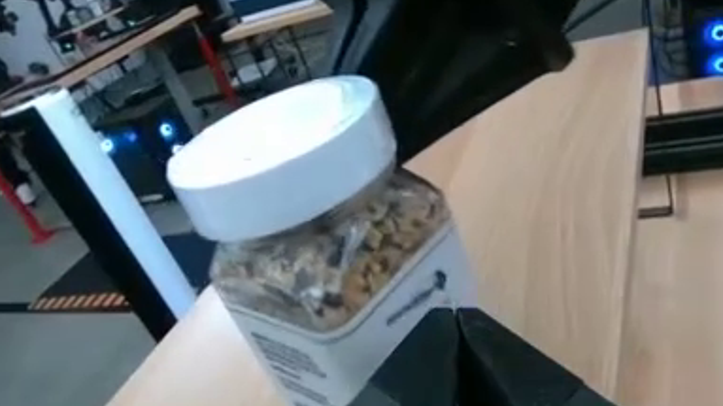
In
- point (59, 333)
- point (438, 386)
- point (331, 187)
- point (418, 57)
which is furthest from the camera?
point (59, 333)

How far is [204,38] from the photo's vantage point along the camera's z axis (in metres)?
4.00

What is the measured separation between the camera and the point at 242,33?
2386 millimetres

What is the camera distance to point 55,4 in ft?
13.11

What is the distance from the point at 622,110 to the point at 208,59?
4.00 m

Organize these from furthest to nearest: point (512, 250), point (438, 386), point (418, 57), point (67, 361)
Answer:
point (67, 361), point (512, 250), point (418, 57), point (438, 386)

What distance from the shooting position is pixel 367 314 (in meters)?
0.12

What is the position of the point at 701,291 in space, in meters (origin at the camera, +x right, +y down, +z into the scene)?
(0.220, 0.057, 0.377)

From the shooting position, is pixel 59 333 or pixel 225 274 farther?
pixel 59 333

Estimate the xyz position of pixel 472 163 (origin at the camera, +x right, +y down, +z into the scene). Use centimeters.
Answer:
(5.9, -2.1, 31.9)

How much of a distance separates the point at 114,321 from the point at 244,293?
2.62 m

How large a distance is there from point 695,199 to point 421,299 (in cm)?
40.8

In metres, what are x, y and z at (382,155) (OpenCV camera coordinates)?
(0.004, -0.009, 0.124)

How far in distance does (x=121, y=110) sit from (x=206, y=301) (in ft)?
11.71

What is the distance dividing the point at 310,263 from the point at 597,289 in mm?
125

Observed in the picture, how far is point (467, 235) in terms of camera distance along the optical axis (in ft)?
0.86

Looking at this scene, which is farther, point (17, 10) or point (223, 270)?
point (17, 10)

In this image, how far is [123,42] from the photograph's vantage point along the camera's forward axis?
3443mm

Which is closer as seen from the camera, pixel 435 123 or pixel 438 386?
pixel 438 386

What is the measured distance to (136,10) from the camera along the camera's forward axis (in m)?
3.90

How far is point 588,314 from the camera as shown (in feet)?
0.64

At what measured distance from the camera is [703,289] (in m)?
0.38

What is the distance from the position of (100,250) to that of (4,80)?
2.33 meters
